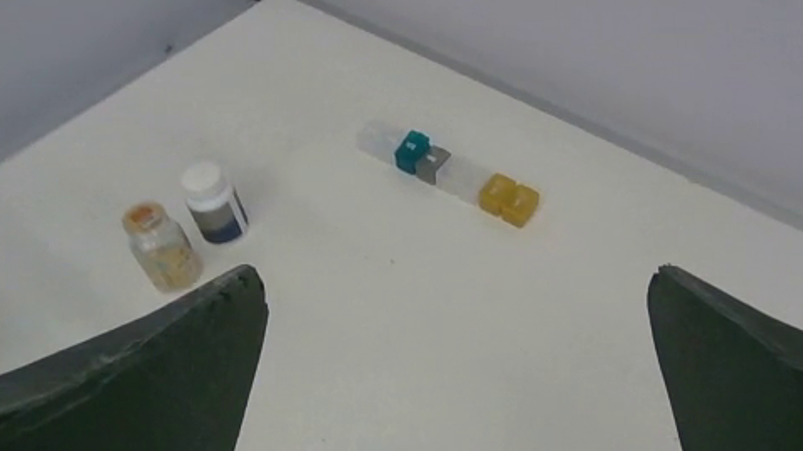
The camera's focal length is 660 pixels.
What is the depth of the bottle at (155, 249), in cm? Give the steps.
True span ≈ 5.1 cm
Edge pixels: (138, 261), (184, 231)
Span in pixels = sqrt((184 - 138)^2 + (261 - 231)^2) = 55 px
Depth = focal length * true span / span in pixels = 660 * 5.1 / 55 = 61.2 cm
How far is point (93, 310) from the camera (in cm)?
65.6
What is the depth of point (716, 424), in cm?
11.1
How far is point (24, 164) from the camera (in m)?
0.795
